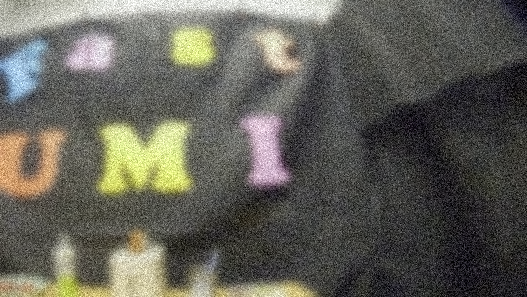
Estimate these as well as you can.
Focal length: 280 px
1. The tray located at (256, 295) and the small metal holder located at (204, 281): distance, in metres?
0.15 metres
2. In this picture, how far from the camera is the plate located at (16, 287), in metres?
0.43 metres
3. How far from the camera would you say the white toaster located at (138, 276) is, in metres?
0.51 metres
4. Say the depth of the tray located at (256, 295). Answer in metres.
0.62 metres
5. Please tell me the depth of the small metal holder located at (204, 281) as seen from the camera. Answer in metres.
0.60 metres
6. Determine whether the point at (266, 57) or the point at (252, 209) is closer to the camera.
the point at (252, 209)
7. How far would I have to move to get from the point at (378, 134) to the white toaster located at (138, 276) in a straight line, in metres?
0.95 metres
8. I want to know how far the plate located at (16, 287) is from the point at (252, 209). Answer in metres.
0.82 metres
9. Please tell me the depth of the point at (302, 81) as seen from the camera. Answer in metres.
1.13 metres
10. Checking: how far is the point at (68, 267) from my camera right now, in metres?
0.49 metres
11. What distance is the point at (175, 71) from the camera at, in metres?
1.05 metres
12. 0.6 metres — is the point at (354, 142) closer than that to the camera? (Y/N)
N
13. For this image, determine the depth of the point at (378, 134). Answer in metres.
0.98 metres
